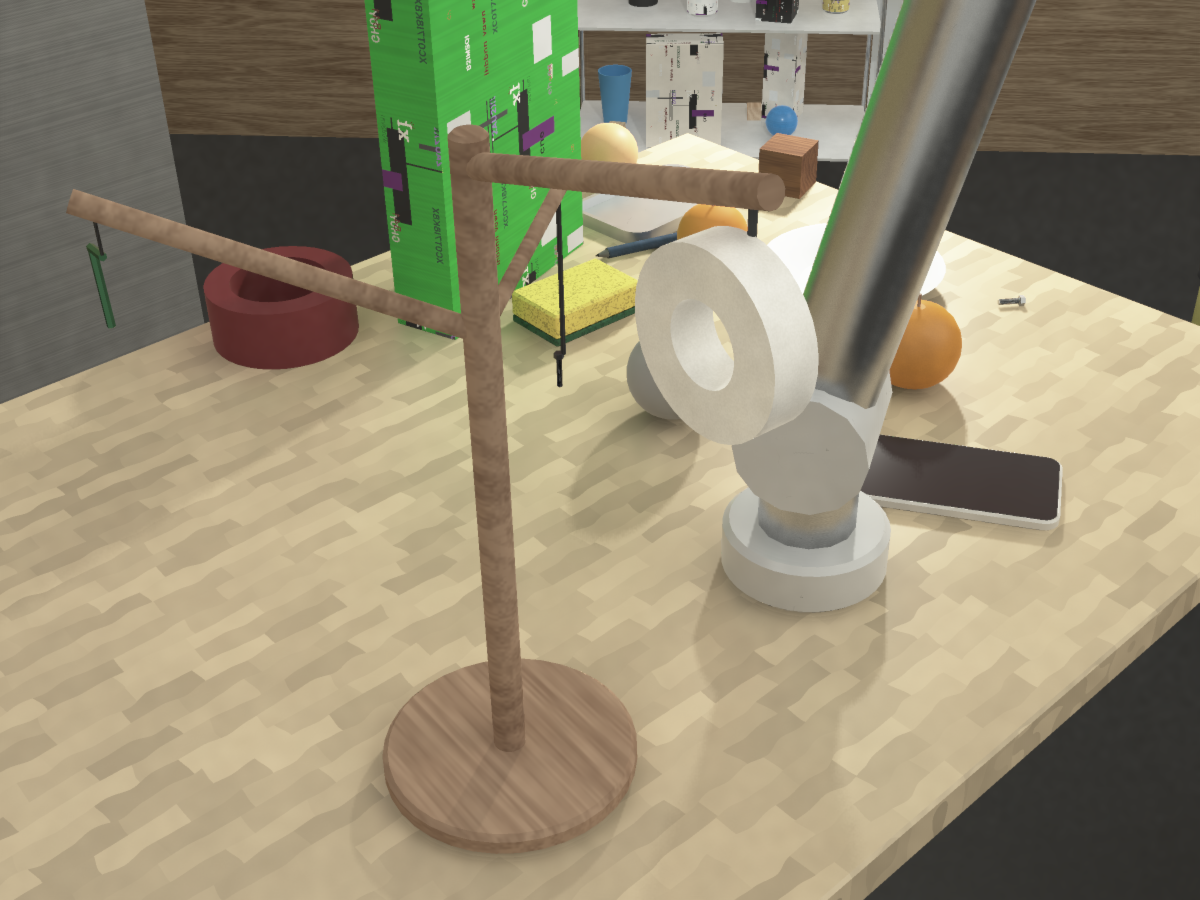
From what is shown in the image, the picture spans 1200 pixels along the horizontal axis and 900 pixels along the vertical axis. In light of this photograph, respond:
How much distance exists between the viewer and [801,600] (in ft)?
2.963

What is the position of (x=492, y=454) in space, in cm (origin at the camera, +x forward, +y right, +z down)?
(69.5, -4.9, 0.2)

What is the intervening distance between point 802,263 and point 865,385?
1.487 feet

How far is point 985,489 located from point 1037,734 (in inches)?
7.98

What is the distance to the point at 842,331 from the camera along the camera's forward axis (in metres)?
0.820

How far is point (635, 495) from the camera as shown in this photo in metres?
1.016

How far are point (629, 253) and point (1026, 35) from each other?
2625 mm

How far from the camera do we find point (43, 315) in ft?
8.112

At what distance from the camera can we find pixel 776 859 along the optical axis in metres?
0.756

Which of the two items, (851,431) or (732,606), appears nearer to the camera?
(851,431)

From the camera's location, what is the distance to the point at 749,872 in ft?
2.460

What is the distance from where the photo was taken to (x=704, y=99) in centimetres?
307.9

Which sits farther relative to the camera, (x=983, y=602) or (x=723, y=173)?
(x=983, y=602)

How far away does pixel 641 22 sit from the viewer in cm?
299.2

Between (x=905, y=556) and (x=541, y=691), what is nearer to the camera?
(x=541, y=691)

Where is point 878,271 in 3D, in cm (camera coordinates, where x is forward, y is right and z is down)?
(79.5, 14.6, -9.4)

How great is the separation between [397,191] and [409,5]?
14.9cm
